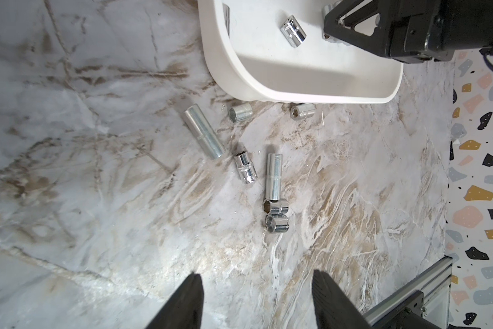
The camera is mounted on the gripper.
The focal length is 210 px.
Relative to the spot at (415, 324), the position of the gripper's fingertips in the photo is higher.
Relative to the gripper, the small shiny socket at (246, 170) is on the left.
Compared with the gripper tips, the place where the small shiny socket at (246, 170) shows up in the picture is higher.
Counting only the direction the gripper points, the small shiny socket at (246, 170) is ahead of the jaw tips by 118 mm.
